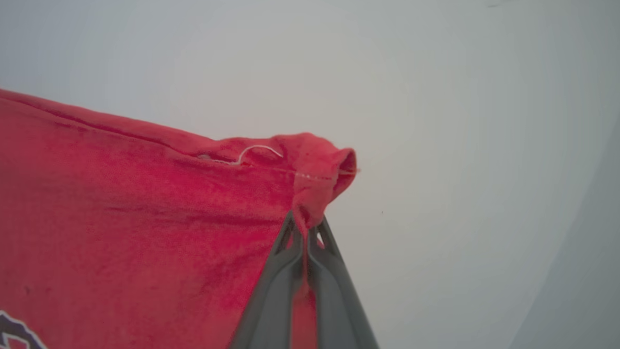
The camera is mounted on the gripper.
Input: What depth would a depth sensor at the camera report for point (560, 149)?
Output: roughly 25.7cm
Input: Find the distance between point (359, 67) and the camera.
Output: roughly 24.9cm
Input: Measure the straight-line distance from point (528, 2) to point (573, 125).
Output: roughly 13.6cm
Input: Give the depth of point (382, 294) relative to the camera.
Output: roughly 24.0cm
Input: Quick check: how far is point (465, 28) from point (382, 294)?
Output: roughly 28.1cm
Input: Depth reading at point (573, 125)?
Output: roughly 25.2cm
